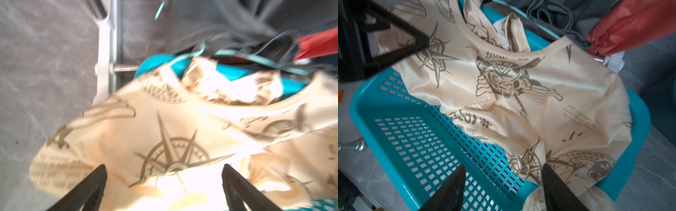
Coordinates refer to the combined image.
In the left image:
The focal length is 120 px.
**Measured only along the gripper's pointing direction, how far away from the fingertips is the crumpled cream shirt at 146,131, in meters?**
0.034 meters

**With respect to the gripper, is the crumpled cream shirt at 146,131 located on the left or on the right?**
left

